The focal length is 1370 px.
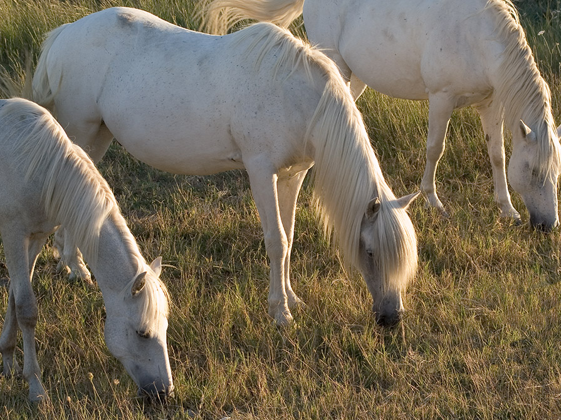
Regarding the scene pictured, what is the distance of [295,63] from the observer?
8352 millimetres

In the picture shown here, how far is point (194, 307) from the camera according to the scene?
352 inches

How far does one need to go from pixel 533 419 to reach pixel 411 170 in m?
6.30

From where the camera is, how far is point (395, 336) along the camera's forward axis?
821cm

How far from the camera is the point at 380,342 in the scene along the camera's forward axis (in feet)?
27.0

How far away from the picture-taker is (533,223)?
35.2ft

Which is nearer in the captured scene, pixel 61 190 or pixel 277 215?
pixel 61 190

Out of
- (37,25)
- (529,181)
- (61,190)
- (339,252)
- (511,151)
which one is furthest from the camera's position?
(37,25)

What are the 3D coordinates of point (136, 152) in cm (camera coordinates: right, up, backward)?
(-102, 41, -969)

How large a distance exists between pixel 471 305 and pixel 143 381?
9.42 feet

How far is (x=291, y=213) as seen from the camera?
31.0 feet

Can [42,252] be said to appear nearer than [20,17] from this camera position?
Yes

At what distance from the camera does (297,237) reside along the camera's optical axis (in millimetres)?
10836

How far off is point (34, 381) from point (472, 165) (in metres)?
6.47

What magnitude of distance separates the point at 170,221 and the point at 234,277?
1718 mm

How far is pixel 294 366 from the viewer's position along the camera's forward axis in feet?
25.8

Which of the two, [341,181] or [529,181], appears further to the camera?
[529,181]

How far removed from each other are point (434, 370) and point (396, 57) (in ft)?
15.4

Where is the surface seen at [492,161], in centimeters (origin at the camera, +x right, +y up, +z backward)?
(183, 42, -1188)

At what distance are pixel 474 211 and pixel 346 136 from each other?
3.92 metres

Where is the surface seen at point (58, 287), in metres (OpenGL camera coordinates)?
(-1.53, -0.54, -9.50)

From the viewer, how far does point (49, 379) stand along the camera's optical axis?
763 cm

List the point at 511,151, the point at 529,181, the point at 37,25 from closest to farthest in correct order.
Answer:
the point at 529,181
the point at 511,151
the point at 37,25
